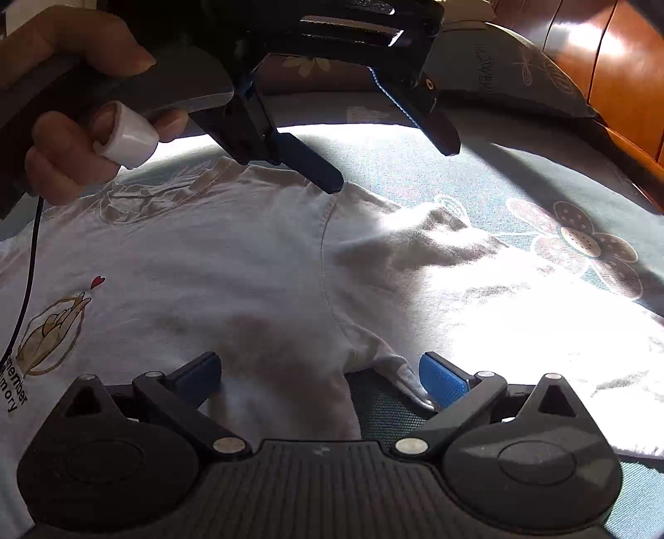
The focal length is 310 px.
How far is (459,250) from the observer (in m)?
0.201

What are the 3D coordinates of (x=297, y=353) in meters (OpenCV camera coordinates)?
(-0.011, 0.034, 0.150)

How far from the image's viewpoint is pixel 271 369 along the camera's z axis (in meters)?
0.146

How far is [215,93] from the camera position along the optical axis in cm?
9.7

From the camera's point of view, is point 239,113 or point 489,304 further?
point 489,304

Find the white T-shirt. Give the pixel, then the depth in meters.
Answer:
(233, 257), 0.208 meters

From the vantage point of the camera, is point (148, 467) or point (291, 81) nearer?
point (148, 467)

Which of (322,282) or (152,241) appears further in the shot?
(152,241)

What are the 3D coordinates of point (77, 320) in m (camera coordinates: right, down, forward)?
(-0.180, 0.026, 0.178)

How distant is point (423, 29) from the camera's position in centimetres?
7.1

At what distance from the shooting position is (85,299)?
0.194 metres

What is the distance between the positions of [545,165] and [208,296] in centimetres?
44.1

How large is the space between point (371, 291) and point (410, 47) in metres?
0.127

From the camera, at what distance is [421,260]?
0.636 ft

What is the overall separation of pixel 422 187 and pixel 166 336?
24.7cm

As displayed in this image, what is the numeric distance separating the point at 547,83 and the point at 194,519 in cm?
77.5

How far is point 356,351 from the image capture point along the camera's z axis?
14.4 cm

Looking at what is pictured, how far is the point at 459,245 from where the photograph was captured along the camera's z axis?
0.204m
